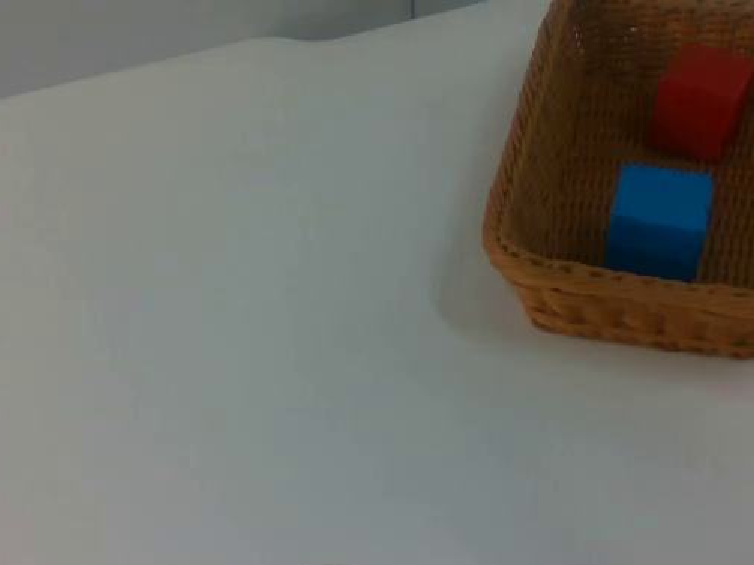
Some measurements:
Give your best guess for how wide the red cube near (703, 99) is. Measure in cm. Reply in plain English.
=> Approximately 5.2 centimeters.
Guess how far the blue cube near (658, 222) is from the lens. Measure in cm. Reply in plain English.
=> Depth: 48.4 centimeters.
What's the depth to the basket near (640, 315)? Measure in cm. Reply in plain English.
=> Its depth is about 47.8 centimeters.
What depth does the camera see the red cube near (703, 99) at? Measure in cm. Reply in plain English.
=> Its depth is about 56.2 centimeters.
